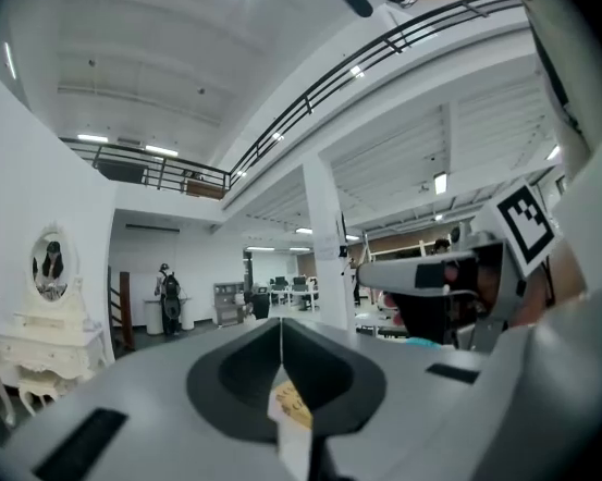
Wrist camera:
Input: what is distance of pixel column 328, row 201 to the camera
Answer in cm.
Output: 153 cm
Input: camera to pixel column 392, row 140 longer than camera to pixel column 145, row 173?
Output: no
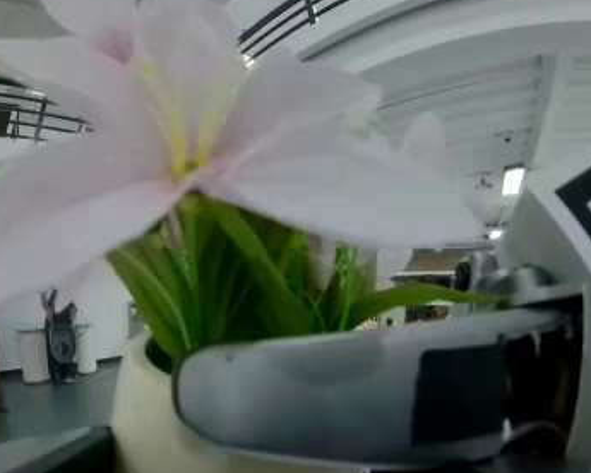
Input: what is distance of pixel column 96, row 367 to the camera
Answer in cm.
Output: 270 cm
